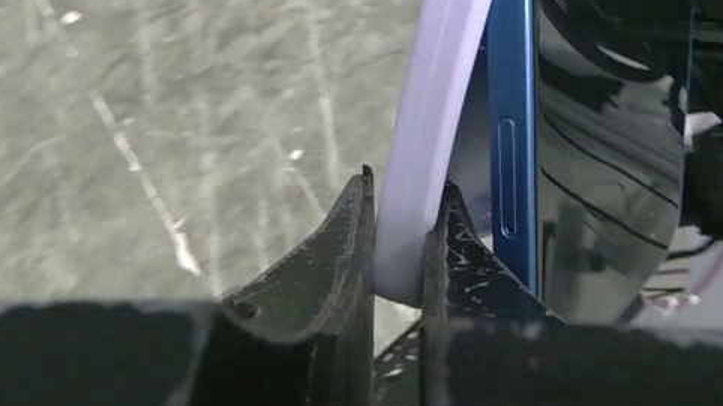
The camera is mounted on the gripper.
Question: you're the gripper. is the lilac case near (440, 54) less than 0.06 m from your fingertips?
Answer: Yes.

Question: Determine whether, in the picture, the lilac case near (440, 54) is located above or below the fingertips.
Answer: Above.

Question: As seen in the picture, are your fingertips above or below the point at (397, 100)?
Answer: Below.

